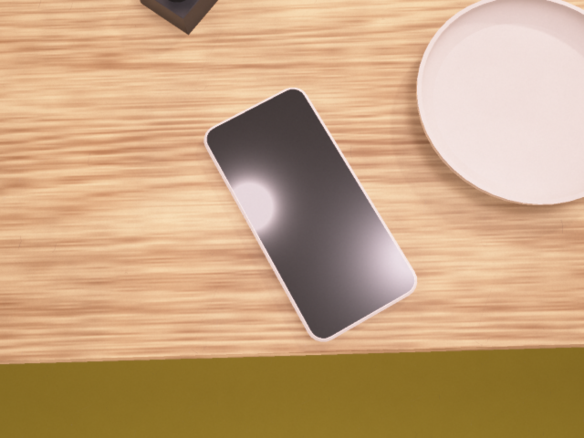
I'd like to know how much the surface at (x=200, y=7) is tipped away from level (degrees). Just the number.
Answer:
89
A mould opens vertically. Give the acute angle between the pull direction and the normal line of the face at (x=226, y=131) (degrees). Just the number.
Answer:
0
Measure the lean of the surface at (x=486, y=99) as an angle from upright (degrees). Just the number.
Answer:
90
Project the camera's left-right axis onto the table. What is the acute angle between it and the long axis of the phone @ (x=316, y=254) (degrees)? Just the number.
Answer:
61
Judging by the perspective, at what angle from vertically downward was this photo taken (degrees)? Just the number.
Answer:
13
